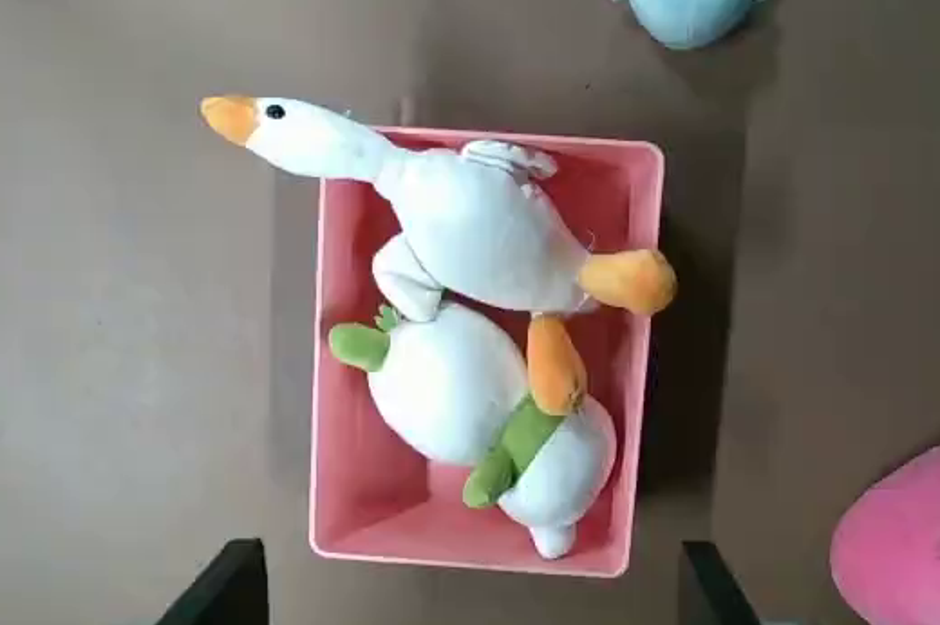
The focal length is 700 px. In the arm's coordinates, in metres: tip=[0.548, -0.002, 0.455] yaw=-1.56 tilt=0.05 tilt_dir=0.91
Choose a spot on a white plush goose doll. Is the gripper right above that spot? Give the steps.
White plush goose doll: at (483, 235)
Spot straight below the gripper: (526, 323)
Gap right in the image: about -0.027 m
Gap up in the image: about 0.072 m
Image right, in the arm's axes = (cos(yaw), sin(yaw)) = (cos(-1.56), sin(-1.56)) = (0.011, -1.000)
Image up, in the arm's axes = (-sin(yaw), cos(yaw)) = (1.000, 0.011)
Move = gap right * image right + gap up * image up = -0.027 * (0.011, -1.000) + 0.072 * (1.000, 0.011) = (0.072, 0.028) m
New position = tip + move = (0.548, -0.002) + (0.072, 0.028) = (0.620, 0.026) m
Distance to move = sqrt(0.072^2 + 0.028^2) = 0.077 m
Lined up (within 0.02 m)? 0.077 >= 0.02, so no
